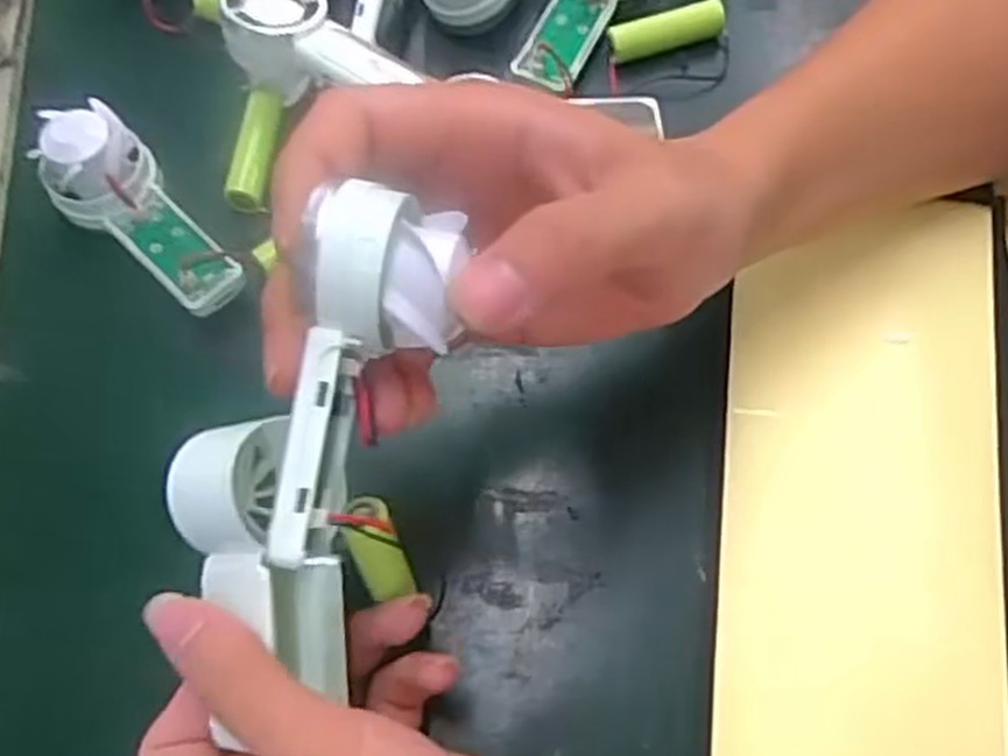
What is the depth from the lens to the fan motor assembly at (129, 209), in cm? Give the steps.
Edge pixels: (37, 112), (224, 307)
Real size across the line of sight: about 10.1 cm
Size in pixels = sqrt((224 - 37)^2 + (307 - 112)^2) = 270 px
Focal length: about 930 px
Depth = focal length * real size / size in pixels = 930 * 10.1 / 270 = 34.8 cm
